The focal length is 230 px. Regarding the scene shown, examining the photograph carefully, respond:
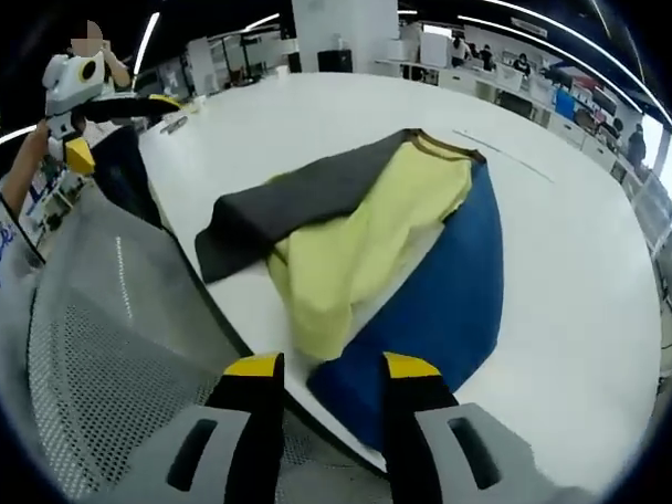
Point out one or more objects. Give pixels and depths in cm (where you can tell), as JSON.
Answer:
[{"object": "garment", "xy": [369, 230]}, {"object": "blue hem", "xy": [427, 307], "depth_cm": 18.6}, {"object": "table", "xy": [579, 241]}, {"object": "grey mesh chair", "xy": [94, 352]}]

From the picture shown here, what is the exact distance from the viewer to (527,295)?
0.186m

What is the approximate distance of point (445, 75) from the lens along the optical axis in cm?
161.7

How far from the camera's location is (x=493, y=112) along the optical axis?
0.609 m

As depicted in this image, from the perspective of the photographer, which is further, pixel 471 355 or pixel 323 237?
pixel 323 237

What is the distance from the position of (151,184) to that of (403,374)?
0.633 m

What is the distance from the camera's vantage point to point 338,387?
0.505ft

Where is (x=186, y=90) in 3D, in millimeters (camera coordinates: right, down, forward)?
(-3757, -4108, 3925)

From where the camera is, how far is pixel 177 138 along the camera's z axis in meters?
0.649

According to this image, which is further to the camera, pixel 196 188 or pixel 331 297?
pixel 196 188

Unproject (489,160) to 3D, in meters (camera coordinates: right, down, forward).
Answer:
(0.300, -0.178, 0.362)

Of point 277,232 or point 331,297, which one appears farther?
point 277,232

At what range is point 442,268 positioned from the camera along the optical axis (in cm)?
21.1

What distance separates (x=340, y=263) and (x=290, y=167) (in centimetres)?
24.6

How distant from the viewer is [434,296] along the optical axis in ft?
0.629

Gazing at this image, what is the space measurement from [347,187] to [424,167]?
14.6cm

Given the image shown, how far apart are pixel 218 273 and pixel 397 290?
188mm

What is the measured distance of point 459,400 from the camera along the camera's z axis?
0.139 metres
